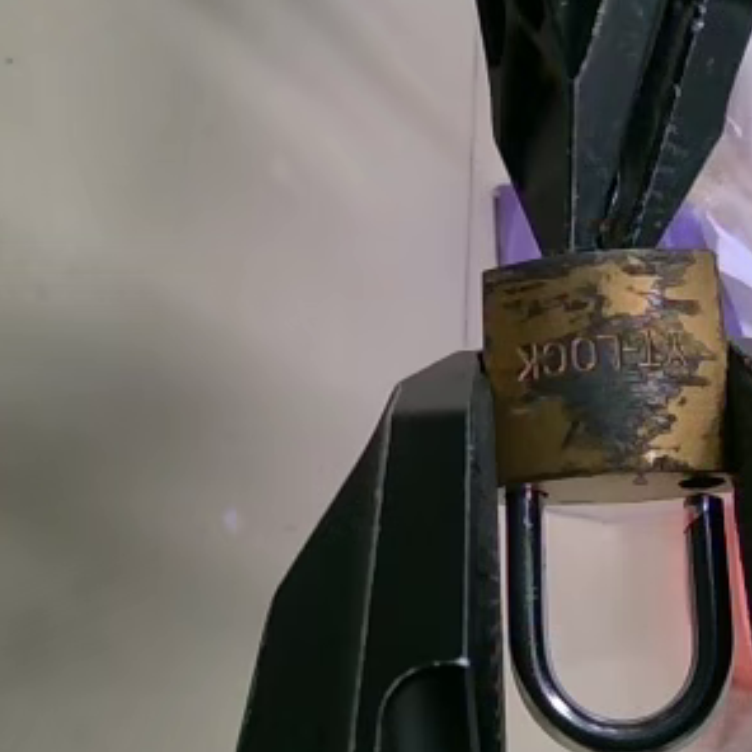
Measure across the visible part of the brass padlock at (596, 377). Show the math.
Physical size ~ 2.2 cm
Edge pixels: (491, 382), (725, 372)
Size in the image = sqrt((725 - 491)**2 + (382 - 372)**2) = 234 px
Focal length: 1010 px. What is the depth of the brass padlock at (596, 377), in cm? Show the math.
Distance = focal length * physical size / size in the image = 1010 * 2.2 / 234 = 9.5 cm
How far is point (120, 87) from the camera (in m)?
0.218
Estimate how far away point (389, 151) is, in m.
0.323
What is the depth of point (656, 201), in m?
0.110
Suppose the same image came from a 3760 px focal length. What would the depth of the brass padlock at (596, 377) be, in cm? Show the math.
Distance = focal length * physical size / size in the image = 3760 * 2.2 / 234 = 35.4 cm
